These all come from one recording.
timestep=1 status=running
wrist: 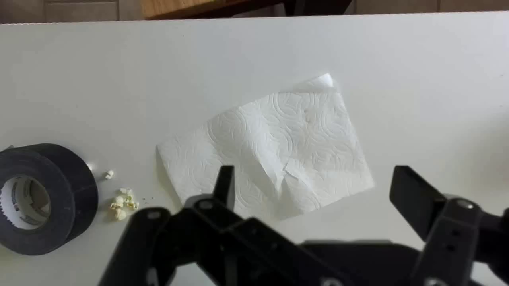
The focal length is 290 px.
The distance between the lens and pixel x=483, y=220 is 10.9 cm.
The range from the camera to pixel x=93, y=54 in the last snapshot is 43.9 cm.
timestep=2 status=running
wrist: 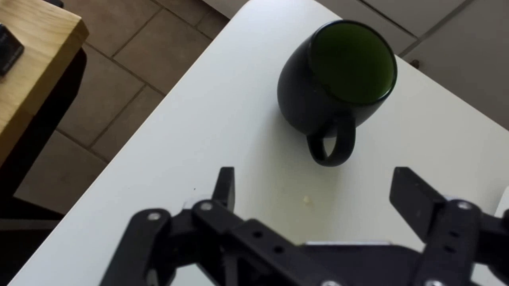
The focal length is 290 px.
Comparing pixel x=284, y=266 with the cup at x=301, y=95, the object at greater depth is the cup at x=301, y=95.
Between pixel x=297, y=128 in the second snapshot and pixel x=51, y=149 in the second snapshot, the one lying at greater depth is pixel x=51, y=149 in the second snapshot.
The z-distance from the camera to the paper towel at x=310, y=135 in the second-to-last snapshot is 42.6 cm.
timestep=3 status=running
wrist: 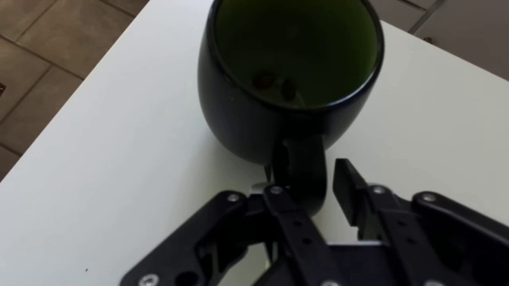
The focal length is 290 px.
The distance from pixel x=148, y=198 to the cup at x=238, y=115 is 11.3 cm.
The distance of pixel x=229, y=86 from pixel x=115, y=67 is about 15.6 cm.
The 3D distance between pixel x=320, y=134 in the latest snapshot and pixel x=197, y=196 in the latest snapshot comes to 11.5 cm.
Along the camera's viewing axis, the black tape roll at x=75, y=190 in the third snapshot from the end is 39.5 cm out.
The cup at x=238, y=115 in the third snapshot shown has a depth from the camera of 14.7 cm.
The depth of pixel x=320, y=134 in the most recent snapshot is 14.8 cm.
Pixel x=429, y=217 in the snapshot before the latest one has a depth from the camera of 12.5 cm.
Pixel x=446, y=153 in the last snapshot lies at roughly 25.7 cm from the camera.
